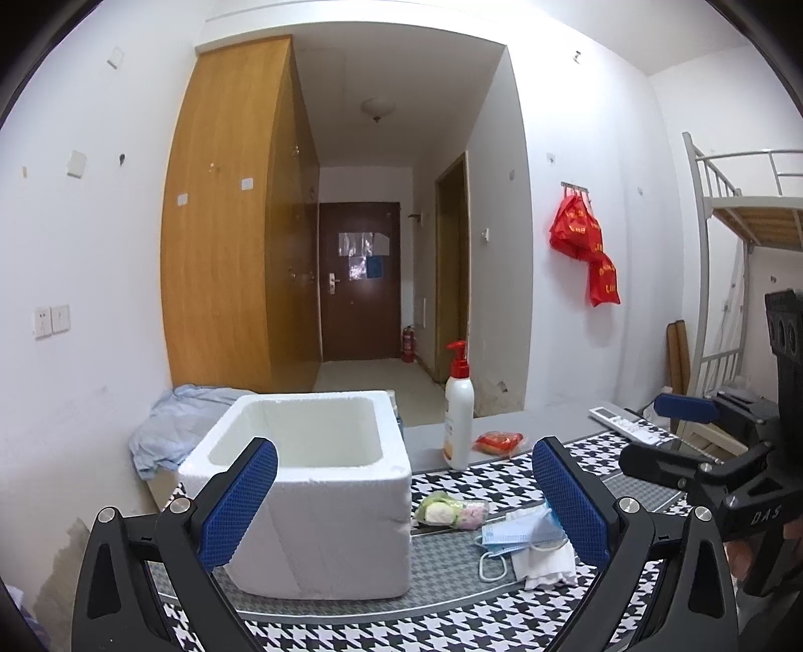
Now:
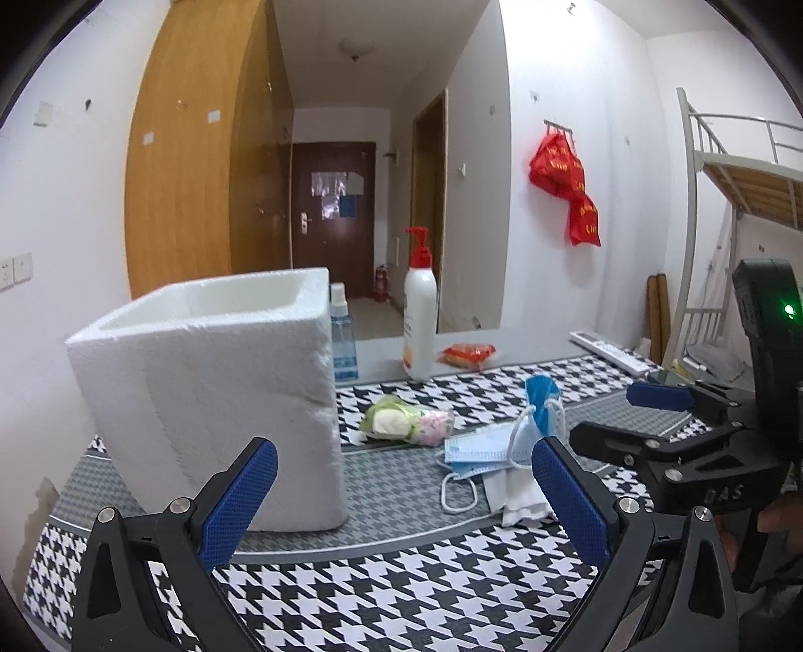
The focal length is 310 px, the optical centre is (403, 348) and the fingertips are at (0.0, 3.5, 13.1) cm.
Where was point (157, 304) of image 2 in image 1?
[242, 422]
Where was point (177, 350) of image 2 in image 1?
[300, 495]
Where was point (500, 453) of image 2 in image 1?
[525, 536]
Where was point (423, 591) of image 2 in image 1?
[466, 637]
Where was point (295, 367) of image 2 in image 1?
[388, 503]
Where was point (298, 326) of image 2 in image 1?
[395, 481]
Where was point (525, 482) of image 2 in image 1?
[543, 557]
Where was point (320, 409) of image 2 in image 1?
[403, 525]
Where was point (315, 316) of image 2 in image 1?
[406, 473]
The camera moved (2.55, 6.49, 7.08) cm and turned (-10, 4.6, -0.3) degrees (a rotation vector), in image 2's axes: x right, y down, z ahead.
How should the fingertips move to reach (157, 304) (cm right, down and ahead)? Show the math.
In image 1: (242, 422)
Lens distortion: too large to triangulate
Estimated depth ≈ 21.0 cm
Right of the camera ≈ -22.0 cm
Down from the camera ≈ -4.0 cm
Offset = (right, down, depth) − fingertips = (-22.0, -4.0, 21.0) − (0.0, 3.5, 13.1) = (-22.0, -7.5, 7.9) cm
If I closed now, would that point be between the fingertips? no
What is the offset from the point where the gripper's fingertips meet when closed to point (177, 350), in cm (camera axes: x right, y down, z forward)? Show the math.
In image 1: (300, 495)
Lens distortion: too large to triangulate
Estimated depth ≈ 12.3 cm
Right of the camera ≈ -11.1 cm
Down from the camera ≈ 0.1 cm
Offset = (right, down, depth) − fingertips = (-11.1, 0.1, 12.3) − (0.0, 3.5, 13.1) = (-11.1, -3.4, -0.8) cm
If I closed now, would that point be between the fingertips? no
